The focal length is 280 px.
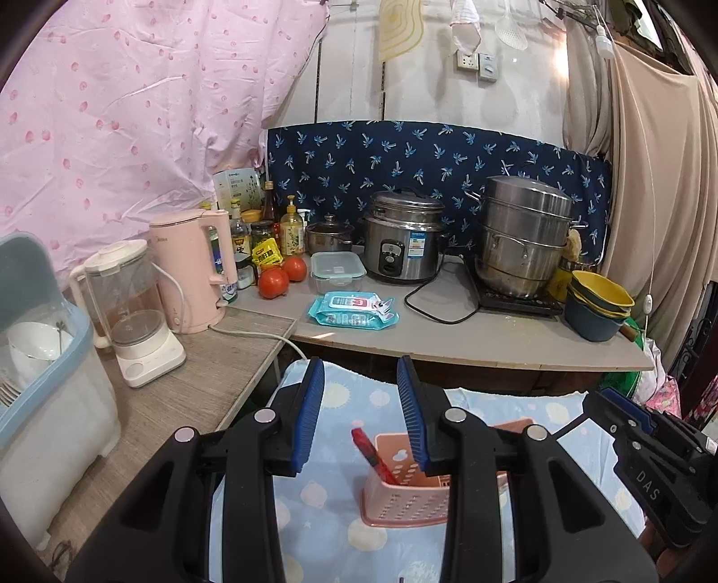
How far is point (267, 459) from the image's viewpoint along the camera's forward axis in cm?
6.3

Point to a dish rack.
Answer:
(40, 385)

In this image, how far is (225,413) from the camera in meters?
0.349

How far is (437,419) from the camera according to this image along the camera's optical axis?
78 millimetres

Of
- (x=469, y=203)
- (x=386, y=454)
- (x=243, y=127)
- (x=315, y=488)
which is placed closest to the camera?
(x=386, y=454)

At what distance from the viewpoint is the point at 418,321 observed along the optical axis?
65.8 cm

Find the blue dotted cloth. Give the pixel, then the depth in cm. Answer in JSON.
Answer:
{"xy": [332, 506], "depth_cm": 27.0}

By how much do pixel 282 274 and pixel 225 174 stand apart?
464 mm

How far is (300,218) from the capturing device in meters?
0.942

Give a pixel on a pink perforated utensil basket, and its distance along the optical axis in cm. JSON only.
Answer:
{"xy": [404, 504], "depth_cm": 21.0}

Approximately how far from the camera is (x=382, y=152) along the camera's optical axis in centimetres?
92.9

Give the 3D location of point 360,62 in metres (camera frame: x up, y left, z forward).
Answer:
(0.955, -0.003, 0.859)

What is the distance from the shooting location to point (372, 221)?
79.4 centimetres

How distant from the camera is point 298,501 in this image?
27.1 cm

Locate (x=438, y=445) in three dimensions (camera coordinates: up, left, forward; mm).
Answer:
(-45, -23, 68)

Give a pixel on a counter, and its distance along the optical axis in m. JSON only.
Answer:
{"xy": [471, 336], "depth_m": 0.608}

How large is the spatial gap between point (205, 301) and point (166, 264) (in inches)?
4.59

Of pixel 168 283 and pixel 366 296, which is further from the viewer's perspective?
pixel 366 296

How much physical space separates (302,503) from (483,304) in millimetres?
642

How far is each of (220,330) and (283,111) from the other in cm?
99.7

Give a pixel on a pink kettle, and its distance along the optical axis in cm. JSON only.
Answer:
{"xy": [193, 269], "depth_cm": 47.3}

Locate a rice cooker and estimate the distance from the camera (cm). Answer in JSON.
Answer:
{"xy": [401, 244], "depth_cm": 76.6}

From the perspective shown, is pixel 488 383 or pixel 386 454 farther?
pixel 488 383
